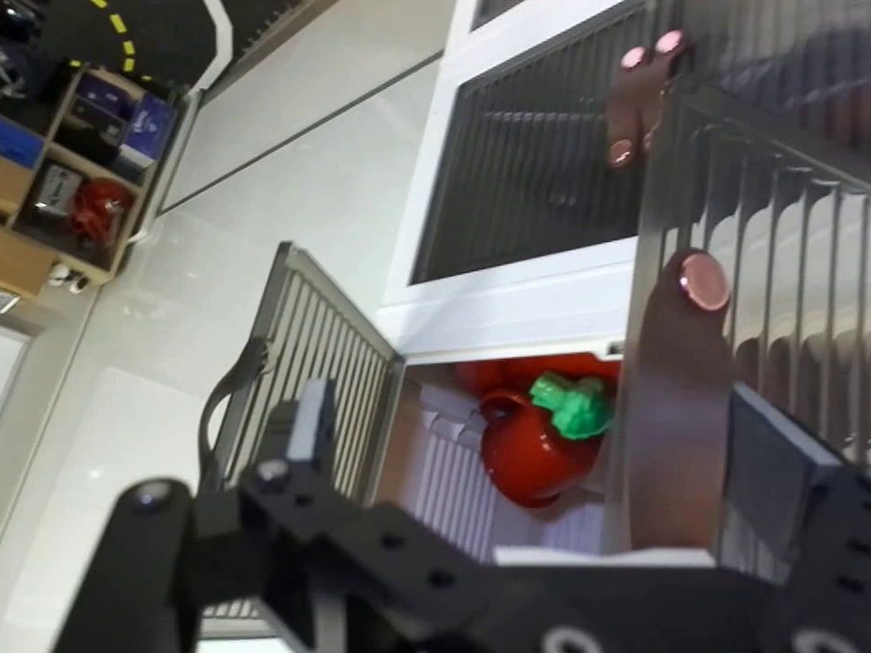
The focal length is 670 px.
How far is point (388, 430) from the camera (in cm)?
52.1
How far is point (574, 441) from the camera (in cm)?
57.2
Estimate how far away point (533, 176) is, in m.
0.472
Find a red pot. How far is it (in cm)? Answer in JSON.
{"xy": [538, 463], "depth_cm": 58.0}
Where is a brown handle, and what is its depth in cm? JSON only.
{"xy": [502, 397], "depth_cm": 59.1}
